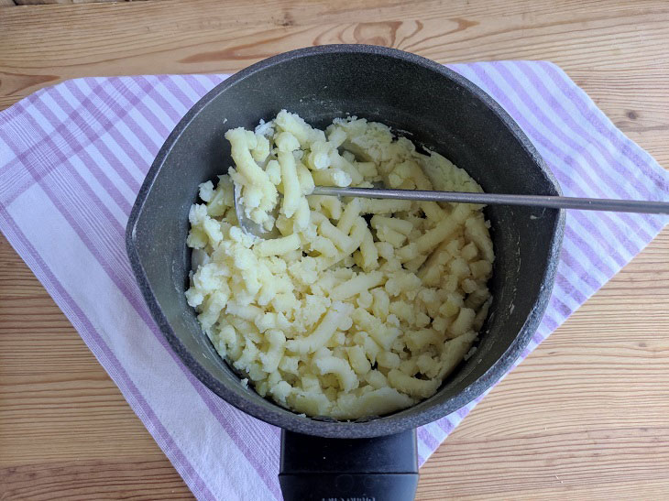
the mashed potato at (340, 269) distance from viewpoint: 35.5 cm
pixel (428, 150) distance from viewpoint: 36.9 cm
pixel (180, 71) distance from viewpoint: 43.4 cm
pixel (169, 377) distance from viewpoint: 37.3 cm
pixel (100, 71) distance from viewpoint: 43.6 cm
